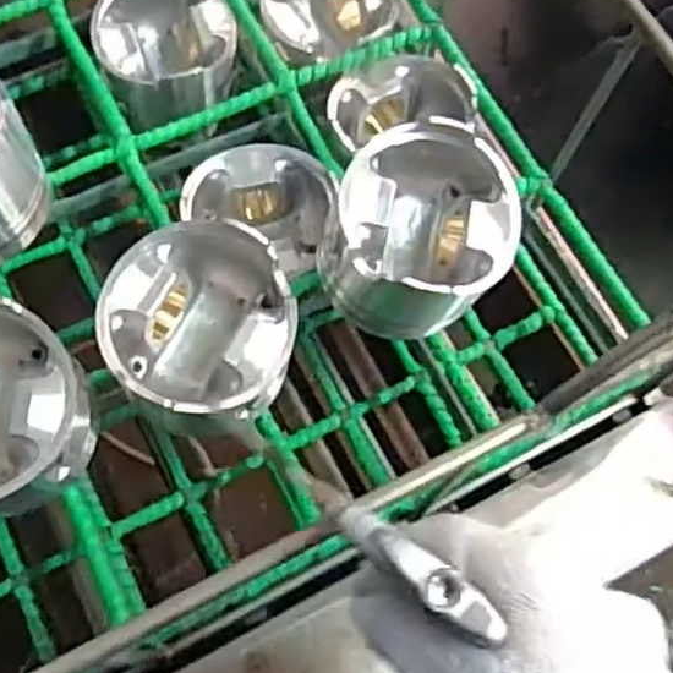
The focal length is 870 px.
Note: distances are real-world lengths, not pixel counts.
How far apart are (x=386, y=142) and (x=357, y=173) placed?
0.104ft

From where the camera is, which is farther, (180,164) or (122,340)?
(180,164)

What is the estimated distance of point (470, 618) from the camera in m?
0.318

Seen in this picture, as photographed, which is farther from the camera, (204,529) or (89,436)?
(204,529)

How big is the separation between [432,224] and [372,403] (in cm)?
16.3

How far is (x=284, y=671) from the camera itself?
581 millimetres

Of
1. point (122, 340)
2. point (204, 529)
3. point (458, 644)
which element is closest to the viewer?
point (458, 644)

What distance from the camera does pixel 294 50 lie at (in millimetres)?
679

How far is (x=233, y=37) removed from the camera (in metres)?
0.663

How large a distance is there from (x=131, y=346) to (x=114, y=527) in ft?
0.586

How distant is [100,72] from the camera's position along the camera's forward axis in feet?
2.131

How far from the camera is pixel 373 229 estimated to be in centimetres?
51.9

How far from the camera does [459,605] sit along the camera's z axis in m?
0.320

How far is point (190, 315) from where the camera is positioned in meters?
0.542

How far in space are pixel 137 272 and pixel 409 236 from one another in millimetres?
186

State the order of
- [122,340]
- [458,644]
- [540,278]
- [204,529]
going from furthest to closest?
[540,278], [204,529], [122,340], [458,644]

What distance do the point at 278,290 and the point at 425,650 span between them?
0.237 m

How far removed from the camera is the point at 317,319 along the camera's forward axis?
2.188 ft

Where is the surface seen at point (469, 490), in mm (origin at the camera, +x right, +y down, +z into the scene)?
(98, 113, 660)

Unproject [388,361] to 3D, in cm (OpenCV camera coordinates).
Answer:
(4.2, 2.0, 71.2)

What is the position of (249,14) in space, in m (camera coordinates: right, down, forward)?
(-0.069, -0.256, 0.674)

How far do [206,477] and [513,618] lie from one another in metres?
0.353
